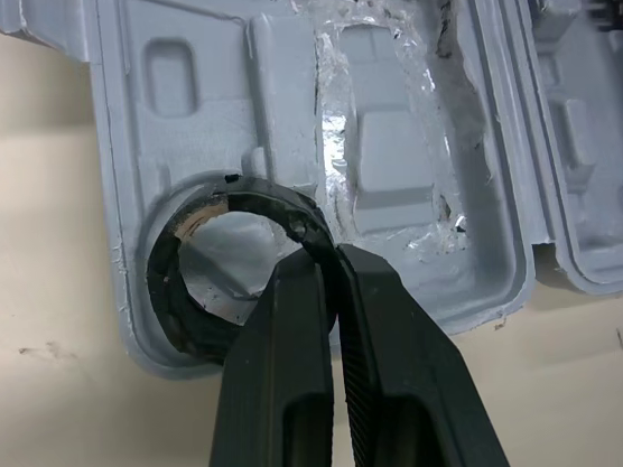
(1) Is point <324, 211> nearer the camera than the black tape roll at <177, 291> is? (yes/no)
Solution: no
